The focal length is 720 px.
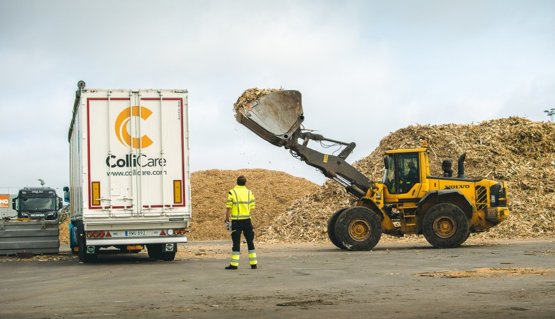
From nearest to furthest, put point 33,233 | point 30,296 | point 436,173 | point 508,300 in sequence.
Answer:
point 508,300 < point 30,296 < point 33,233 < point 436,173

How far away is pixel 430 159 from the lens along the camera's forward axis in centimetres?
3300

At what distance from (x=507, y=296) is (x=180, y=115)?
10005 millimetres

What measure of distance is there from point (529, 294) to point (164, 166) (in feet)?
32.4

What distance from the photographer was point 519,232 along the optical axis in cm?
2706

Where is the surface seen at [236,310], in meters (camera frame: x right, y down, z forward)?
(-0.50, 1.84, 8.80)

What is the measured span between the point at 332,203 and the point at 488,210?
34.8 ft

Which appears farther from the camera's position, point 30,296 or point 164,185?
point 164,185

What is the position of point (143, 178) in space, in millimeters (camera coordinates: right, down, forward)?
(-3210, 452, 17297)

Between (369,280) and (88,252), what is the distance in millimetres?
8007

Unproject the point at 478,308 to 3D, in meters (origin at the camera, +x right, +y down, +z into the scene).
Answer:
(2.39, 1.78, 8.59)

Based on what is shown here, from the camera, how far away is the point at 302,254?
2034cm

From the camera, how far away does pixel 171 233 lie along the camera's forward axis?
56.6ft

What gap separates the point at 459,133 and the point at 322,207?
8.32 meters

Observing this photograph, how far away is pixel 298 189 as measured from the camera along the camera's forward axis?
3944 centimetres

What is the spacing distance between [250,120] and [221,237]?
14.0 meters

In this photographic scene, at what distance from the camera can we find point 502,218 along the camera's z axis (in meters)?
21.7

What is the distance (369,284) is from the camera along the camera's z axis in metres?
11.8

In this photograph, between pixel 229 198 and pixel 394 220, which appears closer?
pixel 229 198

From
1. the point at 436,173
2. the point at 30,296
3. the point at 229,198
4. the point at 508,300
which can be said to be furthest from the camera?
the point at 436,173

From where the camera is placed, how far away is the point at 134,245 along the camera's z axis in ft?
56.3

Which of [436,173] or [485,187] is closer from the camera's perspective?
[485,187]

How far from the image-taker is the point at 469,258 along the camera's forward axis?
17266 mm
